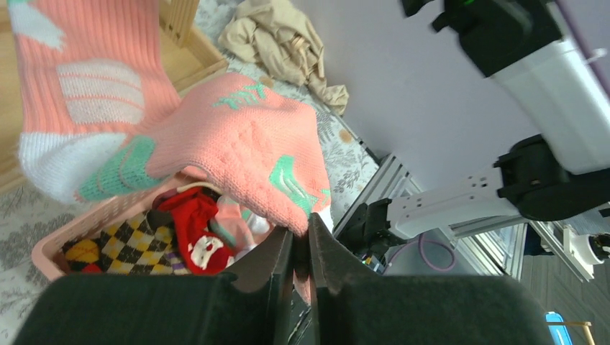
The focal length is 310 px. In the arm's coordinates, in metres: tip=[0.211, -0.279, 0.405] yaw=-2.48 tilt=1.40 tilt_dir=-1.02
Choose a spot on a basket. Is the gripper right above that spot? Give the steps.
Basket: pixel (121, 208)
Going straight down, the gripper lands at: (302, 214)
Gap right in the picture ≈ -0.084 m
Gap up in the picture ≈ 0.115 m
Picture right, in the arm's axes = (cos(yaw), sin(yaw)) = (cos(-2.48), sin(-2.48)) = (-0.789, -0.614)
Picture up, in the arm's axes = (-sin(yaw), cos(yaw)) = (0.614, -0.789)
Move = gap right × picture right + gap up × picture up = -0.084 × (-0.789, -0.614) + 0.115 × (0.614, -0.789) = (0.137, -0.039) m
Goal = tip + move = (0.211, -0.279) + (0.137, -0.039) = (0.348, -0.318) m
Length of the move = √(0.137² + (-0.039)²) = 0.142 m
Lined up (within 0.02 m)? 0.142 ≥ 0.02, so no
